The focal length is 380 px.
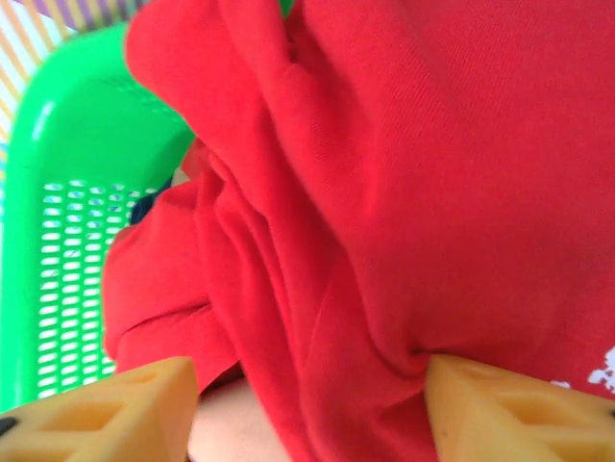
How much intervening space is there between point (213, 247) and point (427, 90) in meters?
0.079

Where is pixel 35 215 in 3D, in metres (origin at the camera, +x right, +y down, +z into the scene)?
(-0.150, -0.010, 0.210)

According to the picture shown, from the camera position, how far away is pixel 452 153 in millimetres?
74

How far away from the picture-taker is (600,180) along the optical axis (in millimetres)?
71

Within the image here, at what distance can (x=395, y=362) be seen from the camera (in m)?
0.086

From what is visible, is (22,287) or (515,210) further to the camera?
(22,287)

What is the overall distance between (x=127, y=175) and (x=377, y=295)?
20.8cm

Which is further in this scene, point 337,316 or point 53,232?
point 53,232

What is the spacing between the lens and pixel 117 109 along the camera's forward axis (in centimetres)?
20.8

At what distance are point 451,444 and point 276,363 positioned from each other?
0.047 m

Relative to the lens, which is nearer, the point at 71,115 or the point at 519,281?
the point at 519,281

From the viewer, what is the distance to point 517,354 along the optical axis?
0.086 m

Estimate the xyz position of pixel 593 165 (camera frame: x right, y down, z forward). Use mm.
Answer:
(55, -13, 71)

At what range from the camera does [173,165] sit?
0.251 meters

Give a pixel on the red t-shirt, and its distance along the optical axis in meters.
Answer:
[384, 192], 0.078 meters

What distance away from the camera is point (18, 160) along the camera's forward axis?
0.202m

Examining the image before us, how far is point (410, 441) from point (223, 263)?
0.071 m

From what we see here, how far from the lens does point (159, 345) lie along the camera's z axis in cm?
12.9
